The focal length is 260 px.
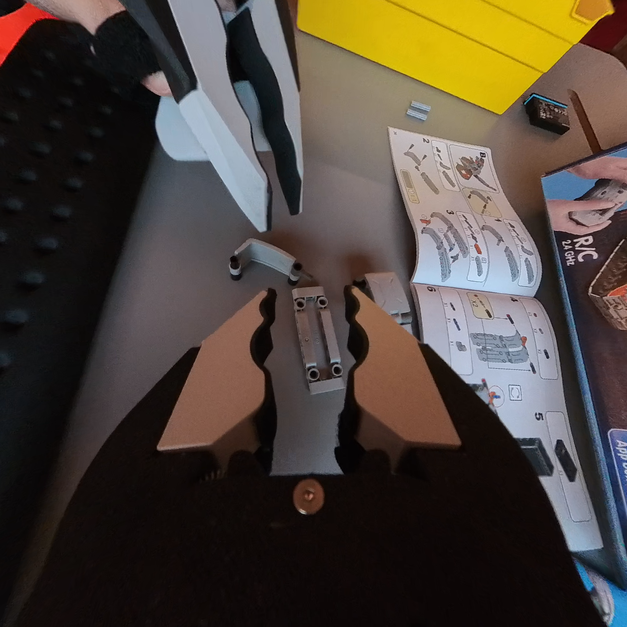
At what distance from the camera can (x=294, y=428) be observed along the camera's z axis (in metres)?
0.162

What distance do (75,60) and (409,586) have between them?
1.068ft

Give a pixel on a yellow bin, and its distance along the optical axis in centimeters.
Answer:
[441,44], 27.4 centimeters

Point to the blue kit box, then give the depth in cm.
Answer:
(593, 305), 19.2 cm

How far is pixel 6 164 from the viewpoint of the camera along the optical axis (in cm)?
15.3

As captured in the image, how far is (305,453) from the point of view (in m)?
0.160

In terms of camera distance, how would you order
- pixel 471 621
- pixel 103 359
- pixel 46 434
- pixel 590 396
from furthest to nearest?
pixel 590 396, pixel 103 359, pixel 46 434, pixel 471 621

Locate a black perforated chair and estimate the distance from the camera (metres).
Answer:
(51, 203), 0.152 metres

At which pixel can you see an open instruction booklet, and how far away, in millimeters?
(475, 271), 220 millimeters

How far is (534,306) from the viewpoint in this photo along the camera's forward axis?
0.229 metres

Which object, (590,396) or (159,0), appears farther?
(590,396)

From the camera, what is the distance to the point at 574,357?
0.221 m

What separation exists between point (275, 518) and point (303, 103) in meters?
0.321

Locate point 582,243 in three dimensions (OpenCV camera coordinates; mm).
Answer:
(214, -56, 210)

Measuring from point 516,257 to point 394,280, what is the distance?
0.430 ft

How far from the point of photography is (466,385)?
7.8 centimetres

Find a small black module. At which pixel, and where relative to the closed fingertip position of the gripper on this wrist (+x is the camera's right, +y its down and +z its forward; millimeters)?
(546, 115), offset (295, -236, 178)

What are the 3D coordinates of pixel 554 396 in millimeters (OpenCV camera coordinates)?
(189, 65, 206)

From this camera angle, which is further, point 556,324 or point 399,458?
point 556,324

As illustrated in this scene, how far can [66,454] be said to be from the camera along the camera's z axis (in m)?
0.134

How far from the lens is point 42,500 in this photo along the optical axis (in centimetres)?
12.6

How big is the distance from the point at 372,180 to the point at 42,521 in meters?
0.312
